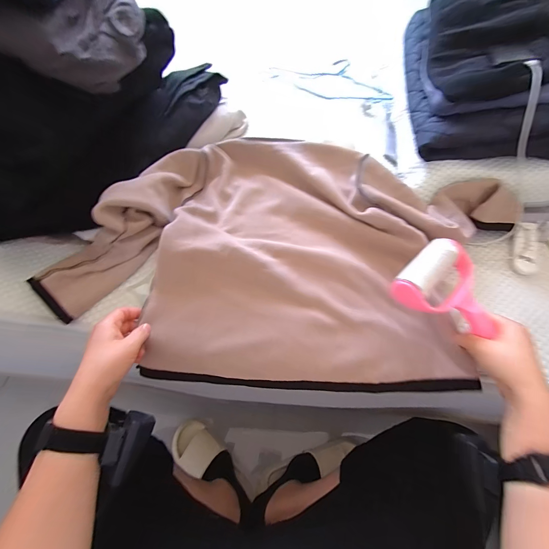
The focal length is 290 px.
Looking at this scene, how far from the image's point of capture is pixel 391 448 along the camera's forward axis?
55.4cm

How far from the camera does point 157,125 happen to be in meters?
0.56

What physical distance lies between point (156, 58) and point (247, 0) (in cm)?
93.2

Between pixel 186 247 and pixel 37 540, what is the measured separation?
0.35m

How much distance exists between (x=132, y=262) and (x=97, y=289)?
6.9cm

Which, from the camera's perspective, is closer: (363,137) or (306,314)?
(306,314)

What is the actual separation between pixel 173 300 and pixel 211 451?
53.9cm

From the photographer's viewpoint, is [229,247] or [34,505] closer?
[34,505]

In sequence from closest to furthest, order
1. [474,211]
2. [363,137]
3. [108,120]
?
[474,211], [108,120], [363,137]

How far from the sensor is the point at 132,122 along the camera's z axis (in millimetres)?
647

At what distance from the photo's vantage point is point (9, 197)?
48.5 cm

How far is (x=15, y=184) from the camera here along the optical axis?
48.5 centimetres

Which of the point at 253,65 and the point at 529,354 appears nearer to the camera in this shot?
the point at 529,354

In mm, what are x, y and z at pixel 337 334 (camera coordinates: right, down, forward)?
(96, 91, 439)

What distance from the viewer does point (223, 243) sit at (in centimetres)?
47.1

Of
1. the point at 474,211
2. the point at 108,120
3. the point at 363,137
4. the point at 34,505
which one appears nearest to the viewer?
the point at 34,505

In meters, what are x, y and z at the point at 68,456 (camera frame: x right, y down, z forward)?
(-0.210, 0.185, 0.294)

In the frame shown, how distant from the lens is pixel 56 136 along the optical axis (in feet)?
1.72

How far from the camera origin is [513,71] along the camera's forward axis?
48.8cm

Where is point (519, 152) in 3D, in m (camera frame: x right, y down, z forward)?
(0.420, -0.209, 0.493)

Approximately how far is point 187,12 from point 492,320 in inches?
53.25

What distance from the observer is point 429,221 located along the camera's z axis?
478 millimetres

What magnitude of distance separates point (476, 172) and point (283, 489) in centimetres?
74.5
